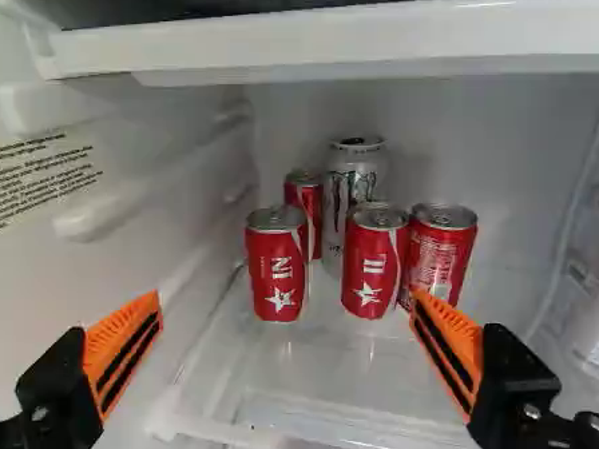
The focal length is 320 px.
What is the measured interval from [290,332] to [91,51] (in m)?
0.431

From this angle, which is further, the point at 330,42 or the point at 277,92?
the point at 277,92

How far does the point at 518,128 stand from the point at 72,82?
397 mm

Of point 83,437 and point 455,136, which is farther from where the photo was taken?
point 455,136

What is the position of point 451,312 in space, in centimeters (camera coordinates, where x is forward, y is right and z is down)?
(15.3, 7.1, 4.2)

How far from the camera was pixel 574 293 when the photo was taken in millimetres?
372

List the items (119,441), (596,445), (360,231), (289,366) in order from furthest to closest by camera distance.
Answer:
1. (289,366)
2. (360,231)
3. (119,441)
4. (596,445)

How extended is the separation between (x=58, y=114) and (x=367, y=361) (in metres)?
0.440

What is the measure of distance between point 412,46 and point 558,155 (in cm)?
34.2

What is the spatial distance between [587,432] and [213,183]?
0.280 m

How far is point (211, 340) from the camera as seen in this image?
303 mm

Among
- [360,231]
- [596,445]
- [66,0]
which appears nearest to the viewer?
[596,445]

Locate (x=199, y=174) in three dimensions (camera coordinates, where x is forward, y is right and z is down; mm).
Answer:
(273, -86, -43)

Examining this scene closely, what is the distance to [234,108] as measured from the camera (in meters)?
0.329

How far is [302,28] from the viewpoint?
10.8cm

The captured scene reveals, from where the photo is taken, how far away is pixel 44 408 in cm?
9.8

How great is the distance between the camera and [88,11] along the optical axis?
0.446 feet

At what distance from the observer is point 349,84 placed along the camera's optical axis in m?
0.354

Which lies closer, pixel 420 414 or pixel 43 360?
pixel 43 360

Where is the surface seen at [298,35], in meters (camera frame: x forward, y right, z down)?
(0.109, 0.000, -0.064)

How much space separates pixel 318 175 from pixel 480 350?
28.1cm

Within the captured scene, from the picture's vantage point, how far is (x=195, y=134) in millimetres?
261

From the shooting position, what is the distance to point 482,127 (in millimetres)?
354
